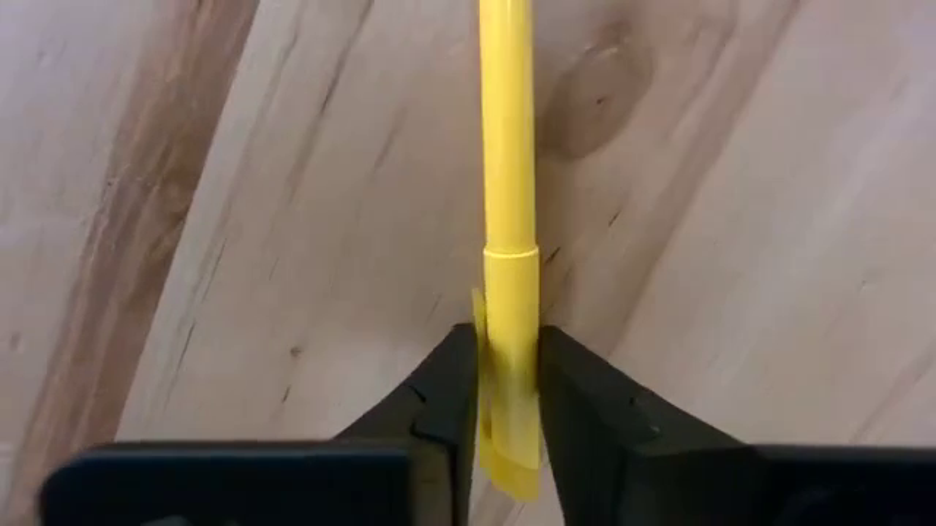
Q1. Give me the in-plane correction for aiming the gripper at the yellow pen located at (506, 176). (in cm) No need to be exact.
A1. 0 cm to the left / 4 cm up

